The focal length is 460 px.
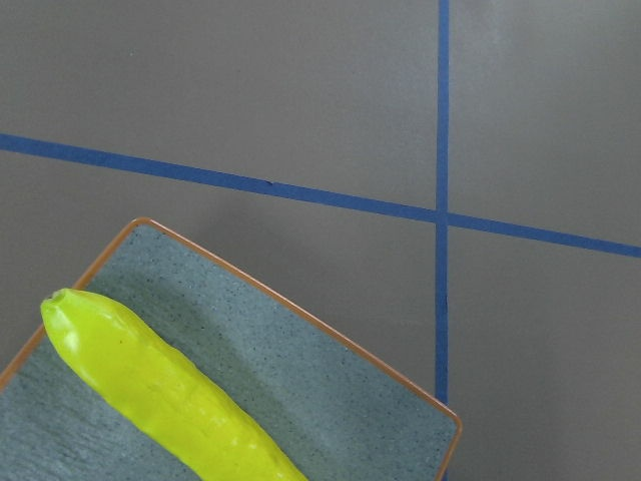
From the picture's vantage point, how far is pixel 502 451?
0.333 m

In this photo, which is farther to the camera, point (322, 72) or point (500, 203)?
point (500, 203)

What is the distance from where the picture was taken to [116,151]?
294mm

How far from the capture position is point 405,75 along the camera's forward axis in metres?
0.374

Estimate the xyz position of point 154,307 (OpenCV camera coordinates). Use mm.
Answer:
(-83, 32, 233)

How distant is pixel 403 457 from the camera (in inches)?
9.92

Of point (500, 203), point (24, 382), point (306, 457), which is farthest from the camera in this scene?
point (500, 203)

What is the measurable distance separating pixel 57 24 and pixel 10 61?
0.039 meters

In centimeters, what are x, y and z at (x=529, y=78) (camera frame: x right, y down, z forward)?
(18.7, -14.7, 41.6)

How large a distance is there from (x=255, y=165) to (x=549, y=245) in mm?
248

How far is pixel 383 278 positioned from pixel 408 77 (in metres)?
0.166

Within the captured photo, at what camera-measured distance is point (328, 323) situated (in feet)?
1.027

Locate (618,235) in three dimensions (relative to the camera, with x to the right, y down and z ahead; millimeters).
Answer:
(263, -6, 410)

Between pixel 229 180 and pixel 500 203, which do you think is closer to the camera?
pixel 229 180

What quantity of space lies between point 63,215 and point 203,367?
5.11 inches

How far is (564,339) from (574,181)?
0.138m

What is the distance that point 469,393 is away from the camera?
33.4 centimetres

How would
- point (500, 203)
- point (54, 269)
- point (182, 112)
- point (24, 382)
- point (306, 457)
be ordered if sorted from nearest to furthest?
1. point (24, 382)
2. point (306, 457)
3. point (54, 269)
4. point (182, 112)
5. point (500, 203)

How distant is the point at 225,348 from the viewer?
241mm

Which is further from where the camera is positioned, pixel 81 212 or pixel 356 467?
pixel 81 212

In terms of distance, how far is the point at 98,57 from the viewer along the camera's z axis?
303mm

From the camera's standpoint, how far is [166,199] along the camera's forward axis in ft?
0.976

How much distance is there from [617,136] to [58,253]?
47.4 cm
